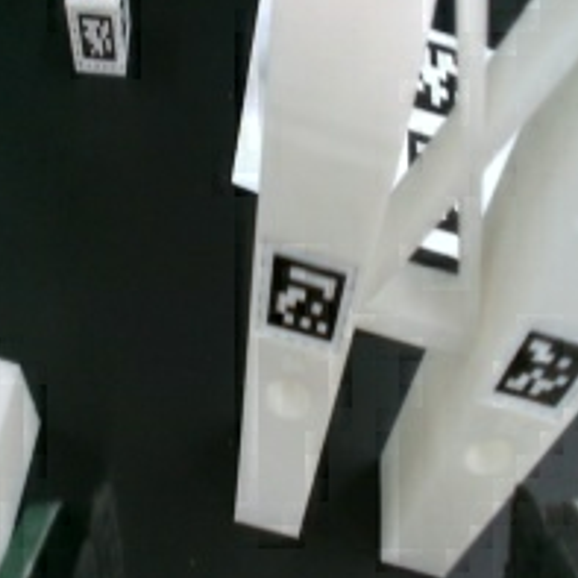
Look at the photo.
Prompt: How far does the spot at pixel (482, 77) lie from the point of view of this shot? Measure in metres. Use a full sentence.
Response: The camera sees the spot at pixel (482, 77) at a depth of 0.104 m.

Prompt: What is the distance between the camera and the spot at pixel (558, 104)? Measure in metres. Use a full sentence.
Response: The spot at pixel (558, 104) is at a depth of 0.106 m.

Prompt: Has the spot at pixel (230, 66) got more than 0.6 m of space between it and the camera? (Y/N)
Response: N

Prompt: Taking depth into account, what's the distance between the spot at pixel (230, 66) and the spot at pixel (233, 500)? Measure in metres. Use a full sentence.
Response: A straight line from the spot at pixel (230, 66) to the spot at pixel (233, 500) would be 0.176 m long.

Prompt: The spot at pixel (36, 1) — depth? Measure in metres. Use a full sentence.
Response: The image puts the spot at pixel (36, 1) at a depth of 0.316 m.

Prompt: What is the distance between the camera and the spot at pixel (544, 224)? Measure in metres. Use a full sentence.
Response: Measured from the camera, the spot at pixel (544, 224) is 0.112 m away.

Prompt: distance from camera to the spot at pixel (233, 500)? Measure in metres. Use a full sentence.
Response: From the look of it, the spot at pixel (233, 500) is 0.220 m from the camera.

